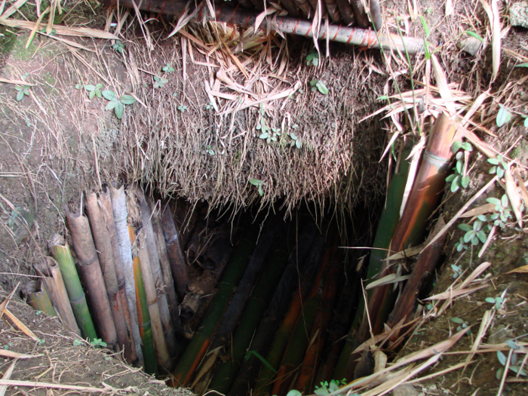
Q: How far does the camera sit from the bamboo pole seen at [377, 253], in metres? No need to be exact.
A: 1.16
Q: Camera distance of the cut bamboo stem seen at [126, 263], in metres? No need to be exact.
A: 1.34
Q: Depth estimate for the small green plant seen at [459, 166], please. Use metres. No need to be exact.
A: 0.96
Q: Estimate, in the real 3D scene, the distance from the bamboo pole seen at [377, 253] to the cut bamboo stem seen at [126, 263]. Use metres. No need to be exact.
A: 0.75
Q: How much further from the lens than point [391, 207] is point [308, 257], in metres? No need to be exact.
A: 0.71
